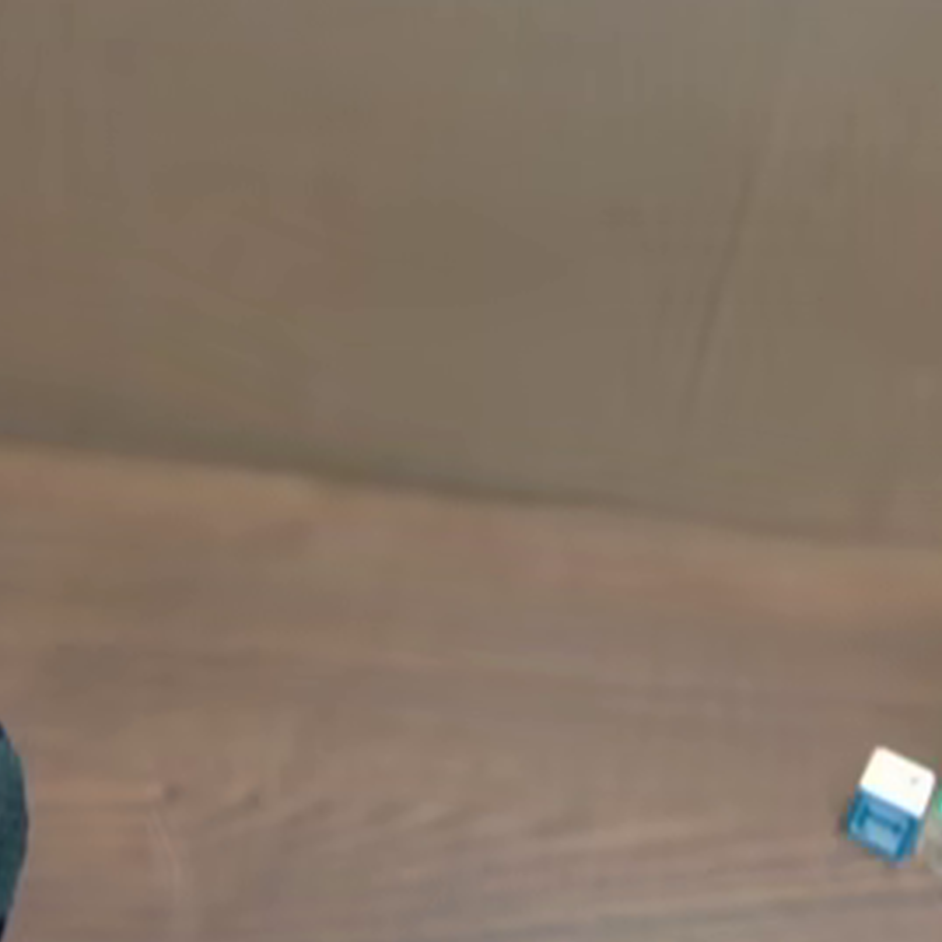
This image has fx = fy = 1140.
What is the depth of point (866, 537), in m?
0.769
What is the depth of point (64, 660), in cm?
53.5
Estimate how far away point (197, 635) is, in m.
0.568
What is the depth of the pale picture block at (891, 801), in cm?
52.1
